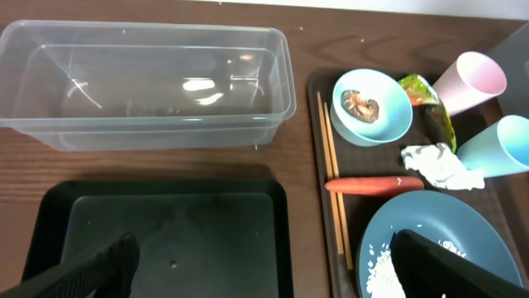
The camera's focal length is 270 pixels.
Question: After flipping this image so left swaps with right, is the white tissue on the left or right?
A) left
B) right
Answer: A

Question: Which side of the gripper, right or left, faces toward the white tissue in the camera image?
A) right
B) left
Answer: A

